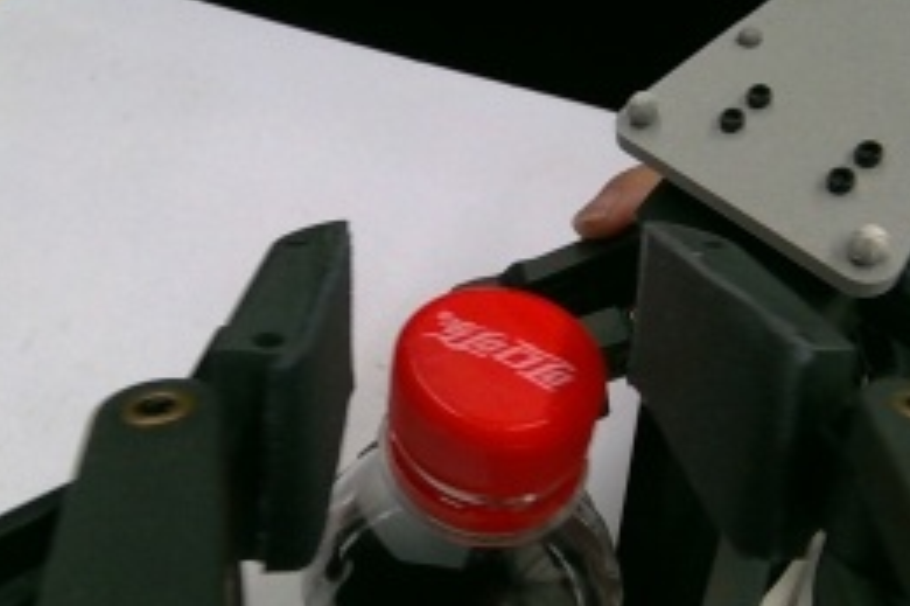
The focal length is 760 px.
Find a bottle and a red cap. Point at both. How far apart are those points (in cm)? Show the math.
Bottle: at (463, 576), depth: about 11.5 cm
Red cap: at (498, 362), depth: about 10.4 cm
Difference across the image: about 3.4 cm
Depth difference = 11.5 - 10.4 = 1.1 cm
Straight-line distance = sqrt(difference across the image^2 + depth difference^2) = sqrt(3.4^2 + 1.1^2) = 3.6 cm
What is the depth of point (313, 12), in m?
1.025
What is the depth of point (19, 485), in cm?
29.2
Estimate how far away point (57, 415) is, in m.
0.317
